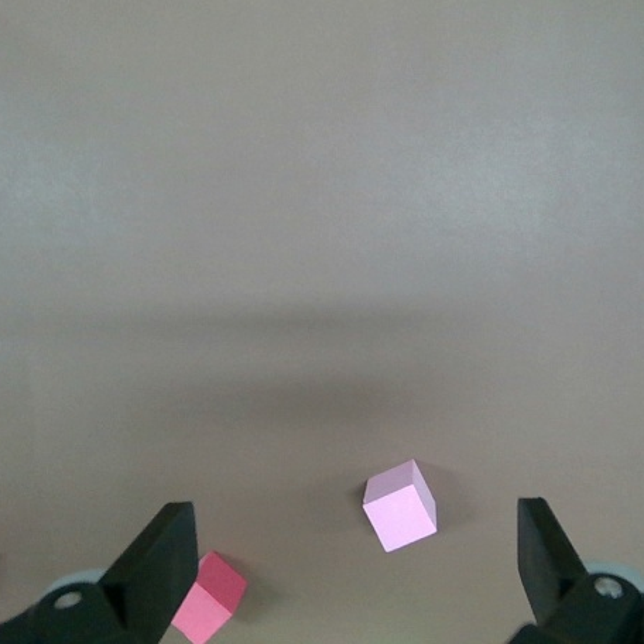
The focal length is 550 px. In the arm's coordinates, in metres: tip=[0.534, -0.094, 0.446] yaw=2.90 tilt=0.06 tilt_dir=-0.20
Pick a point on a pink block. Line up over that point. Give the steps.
Pink block: at (398, 503)
Spot straight below the gripper: (405, 313)
Offset right in the image ≈ -0.008 m
Offset up in the image ≈ -0.194 m
Image right, in the arm's axes = (cos(yaw), sin(yaw)) = (cos(2.90), sin(2.90)) = (-0.971, 0.239)
Image up, in the arm's axes = (-sin(yaw), cos(yaw)) = (-0.239, -0.971)
Move = offset right × image right + offset up × image up = -0.008 × (-0.971, 0.239) + (-0.194) × (-0.239, -0.971) = (0.054, 0.186) m
Goal = tip + move = (0.534, -0.094) + (0.054, 0.186) = (0.588, 0.092) m
Length of the move = √(0.054² + 0.186²) = 0.194 m
Lined up before moving (within 0.02 m)? 0.194 ≥ 0.02, so no
